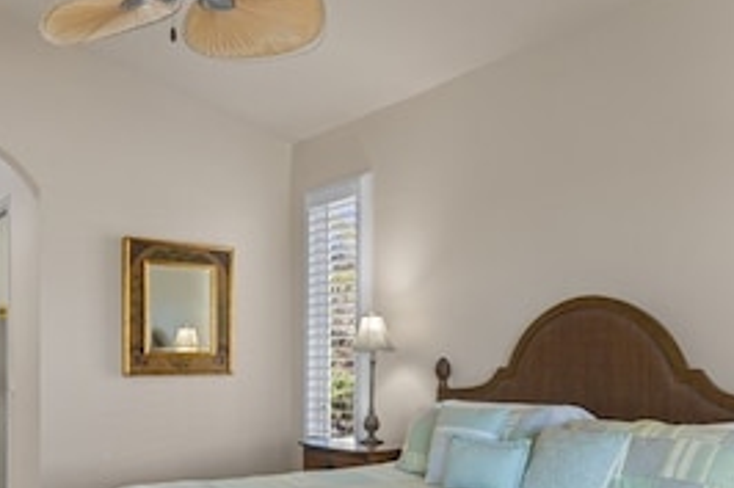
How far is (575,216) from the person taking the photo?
404 cm

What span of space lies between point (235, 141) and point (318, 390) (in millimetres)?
1864

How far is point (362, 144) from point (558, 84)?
157 cm

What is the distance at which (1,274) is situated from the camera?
5922 mm

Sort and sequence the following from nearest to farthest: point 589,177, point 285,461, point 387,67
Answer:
1. point 589,177
2. point 387,67
3. point 285,461

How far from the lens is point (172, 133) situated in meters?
5.44

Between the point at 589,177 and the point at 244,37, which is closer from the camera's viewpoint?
the point at 244,37

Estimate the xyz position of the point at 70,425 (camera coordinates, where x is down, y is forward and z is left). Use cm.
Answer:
(115, 469, 187)

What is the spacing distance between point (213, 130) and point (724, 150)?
336 centimetres

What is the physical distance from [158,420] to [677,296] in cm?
330

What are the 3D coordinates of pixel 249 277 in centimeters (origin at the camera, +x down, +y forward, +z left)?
(26, 566, 86)

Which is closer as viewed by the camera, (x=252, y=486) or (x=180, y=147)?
(x=252, y=486)

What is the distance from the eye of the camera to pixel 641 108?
383cm

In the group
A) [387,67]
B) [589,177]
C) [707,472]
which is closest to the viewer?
[707,472]

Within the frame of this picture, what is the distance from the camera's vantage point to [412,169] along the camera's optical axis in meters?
5.00

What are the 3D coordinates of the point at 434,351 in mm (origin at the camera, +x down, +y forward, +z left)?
(670, 4720, -397)

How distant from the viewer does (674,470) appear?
2.81m

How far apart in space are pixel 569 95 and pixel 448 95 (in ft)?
2.87

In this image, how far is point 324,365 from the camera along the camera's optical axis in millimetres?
5504

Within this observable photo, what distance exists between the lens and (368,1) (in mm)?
4155

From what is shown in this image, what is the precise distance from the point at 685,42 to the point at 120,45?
3263mm

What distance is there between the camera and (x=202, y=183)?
18.1 feet
